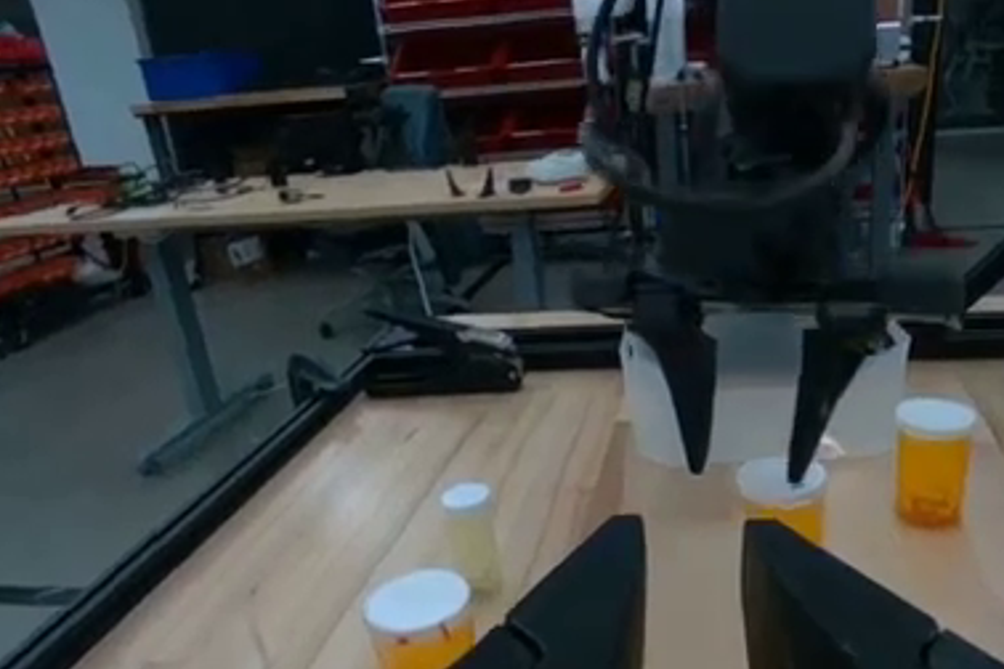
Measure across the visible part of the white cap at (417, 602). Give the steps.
Physical size ≈ 4.4 cm
Edges: (364, 616), (469, 589)
Size in pixels = √((469 - 364)² + (616 - 589)²) = 108 px
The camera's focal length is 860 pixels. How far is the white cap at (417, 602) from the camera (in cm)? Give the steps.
Depth = focal length · physical size / size in pixels = 860 · 4.4 / 108 = 35.0 cm
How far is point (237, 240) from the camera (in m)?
4.69
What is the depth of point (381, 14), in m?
3.56
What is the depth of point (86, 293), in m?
4.43
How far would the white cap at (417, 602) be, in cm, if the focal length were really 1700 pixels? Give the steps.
Depth = focal length · physical size / size in pixels = 1700 · 4.4 / 108 = 69.3 cm
